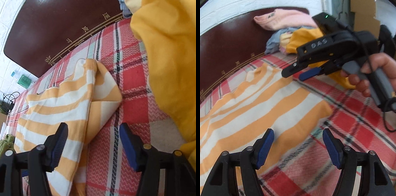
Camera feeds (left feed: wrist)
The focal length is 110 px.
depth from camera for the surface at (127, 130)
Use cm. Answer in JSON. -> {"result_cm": 10.2}
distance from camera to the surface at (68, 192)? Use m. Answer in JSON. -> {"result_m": 0.097}
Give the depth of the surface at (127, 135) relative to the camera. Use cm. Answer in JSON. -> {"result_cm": 9.5}
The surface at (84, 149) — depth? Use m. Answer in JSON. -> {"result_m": 0.143}
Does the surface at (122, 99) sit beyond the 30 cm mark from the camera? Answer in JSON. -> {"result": false}
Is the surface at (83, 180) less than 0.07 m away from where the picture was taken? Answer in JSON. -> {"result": false}
